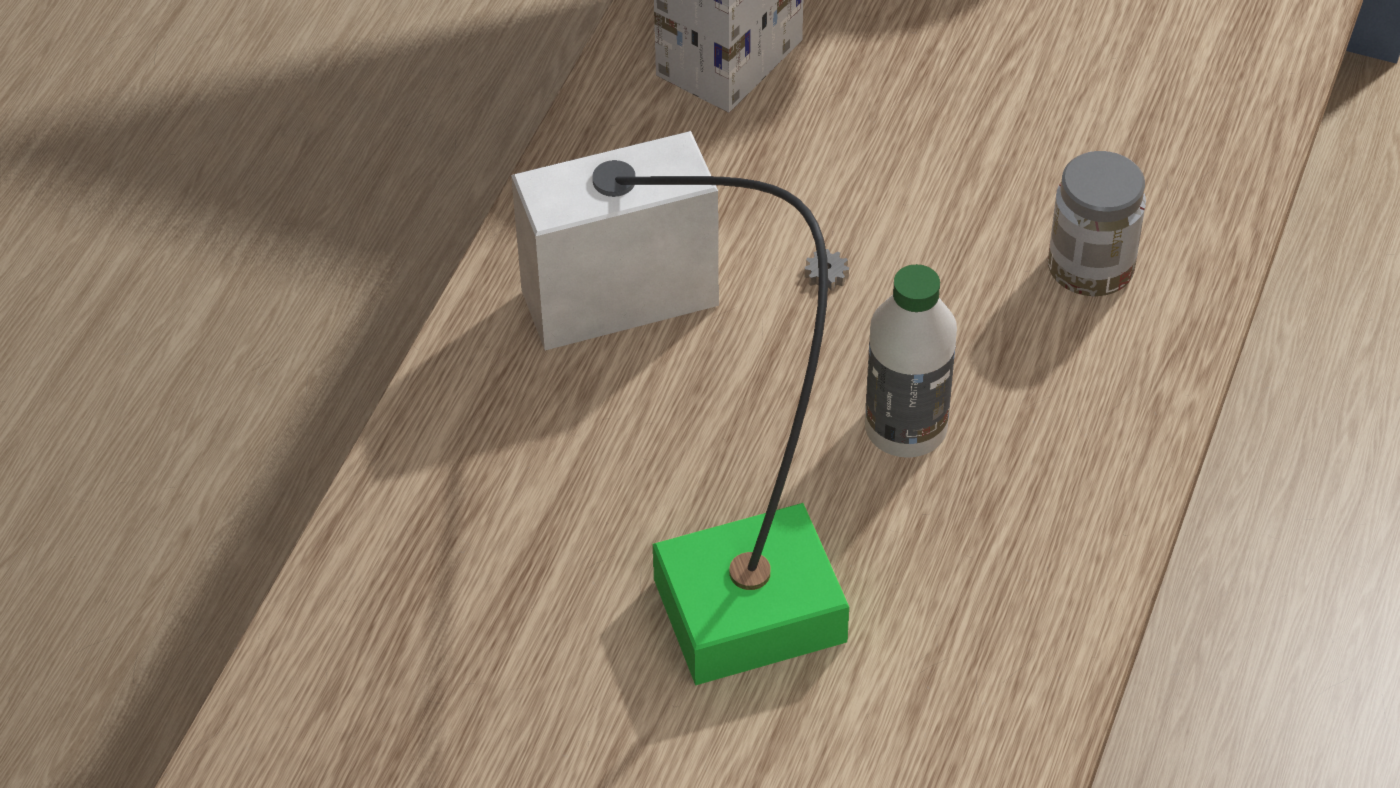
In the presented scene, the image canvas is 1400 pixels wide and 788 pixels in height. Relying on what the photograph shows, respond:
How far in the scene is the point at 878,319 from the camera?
187.0cm

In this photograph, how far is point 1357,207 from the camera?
2.92 m

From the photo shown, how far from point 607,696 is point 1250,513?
3.388 ft

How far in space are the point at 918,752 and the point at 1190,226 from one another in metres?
0.49

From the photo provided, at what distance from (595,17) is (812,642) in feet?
4.62

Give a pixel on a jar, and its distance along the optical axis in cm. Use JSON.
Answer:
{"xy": [1097, 223], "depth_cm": 196.8}

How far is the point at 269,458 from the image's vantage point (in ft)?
8.95

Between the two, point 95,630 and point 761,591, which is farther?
point 95,630

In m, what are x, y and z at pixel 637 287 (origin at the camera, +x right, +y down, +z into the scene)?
(-0.043, -0.074, 1.981)

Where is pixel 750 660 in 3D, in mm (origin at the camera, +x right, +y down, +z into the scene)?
(32, 170, 1822)

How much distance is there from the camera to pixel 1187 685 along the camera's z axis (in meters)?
2.56

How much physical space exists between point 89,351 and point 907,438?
1.16 m

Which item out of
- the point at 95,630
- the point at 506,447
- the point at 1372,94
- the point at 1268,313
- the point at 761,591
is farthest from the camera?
the point at 1372,94

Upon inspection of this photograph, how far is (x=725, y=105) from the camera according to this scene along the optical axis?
84.36 inches

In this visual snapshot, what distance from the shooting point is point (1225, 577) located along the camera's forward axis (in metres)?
2.63

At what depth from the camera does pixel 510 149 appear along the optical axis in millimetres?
2981

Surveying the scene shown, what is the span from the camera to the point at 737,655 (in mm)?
1813

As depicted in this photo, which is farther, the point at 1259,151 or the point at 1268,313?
the point at 1268,313
